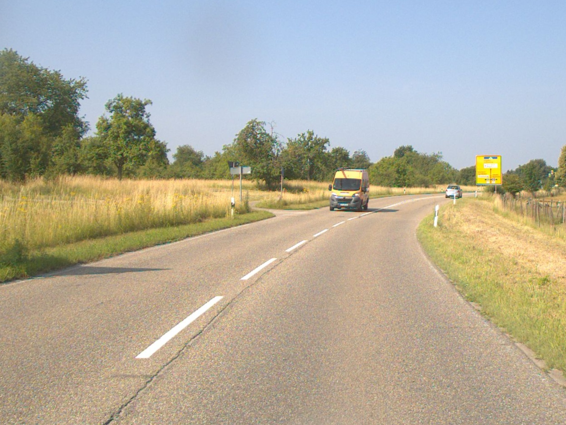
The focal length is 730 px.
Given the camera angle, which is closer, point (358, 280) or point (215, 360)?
point (215, 360)

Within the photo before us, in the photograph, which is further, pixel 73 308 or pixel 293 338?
pixel 73 308

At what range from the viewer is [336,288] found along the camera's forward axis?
11504 mm

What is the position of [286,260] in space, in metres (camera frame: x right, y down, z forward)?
(0.08, 0.99, 16.10)

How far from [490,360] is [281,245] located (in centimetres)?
1376

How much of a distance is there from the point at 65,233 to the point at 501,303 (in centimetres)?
1301

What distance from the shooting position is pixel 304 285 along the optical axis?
38.7 ft

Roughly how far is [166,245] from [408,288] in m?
9.72

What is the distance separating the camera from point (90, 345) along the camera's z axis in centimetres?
736

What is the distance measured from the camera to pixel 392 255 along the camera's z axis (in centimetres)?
1777

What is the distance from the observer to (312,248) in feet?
64.2

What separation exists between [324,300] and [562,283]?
4.43 meters

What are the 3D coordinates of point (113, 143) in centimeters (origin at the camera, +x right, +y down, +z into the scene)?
(-1480, -578, 6522)

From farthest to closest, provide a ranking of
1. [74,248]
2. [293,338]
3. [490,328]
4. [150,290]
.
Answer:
1. [74,248]
2. [150,290]
3. [490,328]
4. [293,338]

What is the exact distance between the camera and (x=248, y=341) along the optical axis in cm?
752

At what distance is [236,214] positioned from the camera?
31341 millimetres

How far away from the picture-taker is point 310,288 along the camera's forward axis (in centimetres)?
1146

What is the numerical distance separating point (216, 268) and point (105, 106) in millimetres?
55013

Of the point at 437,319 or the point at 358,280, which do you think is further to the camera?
the point at 358,280

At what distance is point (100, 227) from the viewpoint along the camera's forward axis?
21229mm

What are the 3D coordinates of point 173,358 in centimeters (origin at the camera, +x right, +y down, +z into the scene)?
(-98, 125, 677)

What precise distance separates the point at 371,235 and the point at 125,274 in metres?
13.2

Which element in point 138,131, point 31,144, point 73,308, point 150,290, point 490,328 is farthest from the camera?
point 138,131
